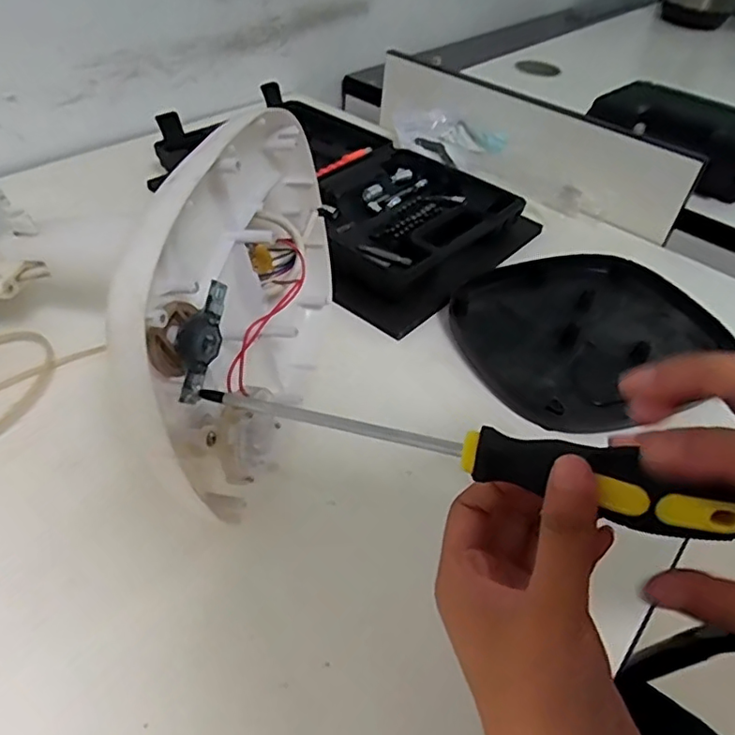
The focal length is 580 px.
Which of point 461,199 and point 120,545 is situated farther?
point 461,199

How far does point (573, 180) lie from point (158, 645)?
0.573 m

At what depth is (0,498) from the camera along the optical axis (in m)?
0.336

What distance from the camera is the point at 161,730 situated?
0.876 feet

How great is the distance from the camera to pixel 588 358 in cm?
47.1

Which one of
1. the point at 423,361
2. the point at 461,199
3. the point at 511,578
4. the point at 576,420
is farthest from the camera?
the point at 461,199

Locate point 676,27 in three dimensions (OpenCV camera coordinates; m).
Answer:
(0.638, -0.702, 1.206)

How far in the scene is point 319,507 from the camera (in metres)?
0.359

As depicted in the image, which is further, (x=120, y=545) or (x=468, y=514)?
(x=120, y=545)

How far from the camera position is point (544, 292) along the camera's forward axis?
1.705ft

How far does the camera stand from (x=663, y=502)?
20.6 cm

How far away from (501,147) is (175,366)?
49.3 centimetres

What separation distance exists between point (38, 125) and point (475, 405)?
53.9cm

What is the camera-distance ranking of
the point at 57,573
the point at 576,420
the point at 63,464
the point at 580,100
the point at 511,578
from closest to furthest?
1. the point at 511,578
2. the point at 57,573
3. the point at 63,464
4. the point at 576,420
5. the point at 580,100

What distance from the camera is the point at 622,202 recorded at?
0.613 meters

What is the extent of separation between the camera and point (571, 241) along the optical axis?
0.665 meters

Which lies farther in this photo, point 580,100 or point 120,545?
point 580,100

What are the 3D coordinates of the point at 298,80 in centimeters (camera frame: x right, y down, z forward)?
(-9.9, -41.4, 84.0)

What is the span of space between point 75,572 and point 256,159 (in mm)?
257

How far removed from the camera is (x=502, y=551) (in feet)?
0.805

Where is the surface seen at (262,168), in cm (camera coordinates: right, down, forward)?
(-6.6, -12.6, 36.8)

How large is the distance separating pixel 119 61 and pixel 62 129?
0.099 m

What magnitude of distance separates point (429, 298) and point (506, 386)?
0.111m
